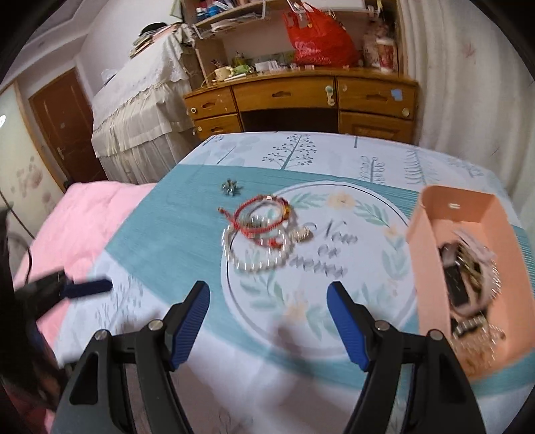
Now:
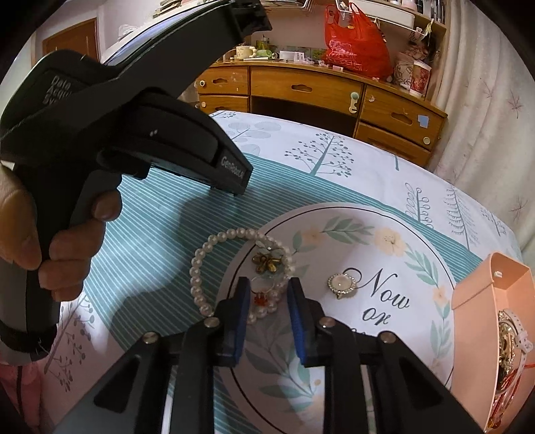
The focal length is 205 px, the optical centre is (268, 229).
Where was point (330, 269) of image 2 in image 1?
[293, 226]
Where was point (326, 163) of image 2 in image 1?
[293, 158]
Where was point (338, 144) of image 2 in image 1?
[305, 141]
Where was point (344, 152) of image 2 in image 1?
[309, 146]
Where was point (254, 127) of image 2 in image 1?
[240, 143]
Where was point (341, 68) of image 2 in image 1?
[312, 66]
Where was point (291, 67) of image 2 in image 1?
[266, 78]
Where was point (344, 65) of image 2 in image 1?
[314, 63]
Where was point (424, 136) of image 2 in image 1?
[402, 108]
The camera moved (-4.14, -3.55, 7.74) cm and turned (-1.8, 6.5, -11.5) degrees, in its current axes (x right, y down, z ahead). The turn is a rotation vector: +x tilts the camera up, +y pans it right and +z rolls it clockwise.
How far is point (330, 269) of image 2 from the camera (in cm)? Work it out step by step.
Same point in image 1: (293, 226)
Lens distortion: small
Without the rotation = (293, 226) rotated by (1.8, -6.5, 11.5) degrees = (271, 222)
Disparity in x = 271 - 330 = -59 px
Pixels from centre = 271 - 268 = 3 px
Depth = (focal length × move right - pixels from centre × move ahead) / disparity = (205 × (-4.14) - 3 × 7.74) / (-59) = (-848.7 - 23.22) / (-59) = -871.92 / (-59) = 14.8 cm
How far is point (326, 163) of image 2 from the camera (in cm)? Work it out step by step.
Same point in image 1: (293, 158)
Lens distortion: small
Without the rotation = (293, 158) rotated by (1.8, -6.5, 11.5) degrees = (284, 156)
Disparity in x = 284 - 326 = -42 px
Pixels from centre = 284 - 268 = 16 px
Depth = (focal length × move right - pixels from centre × move ahead) / disparity = (205 × (-4.14) - 16 × 7.74) / (-42) = (-848.7 - 123.84) / (-42) = -972.54 / (-42) = 23.2 cm
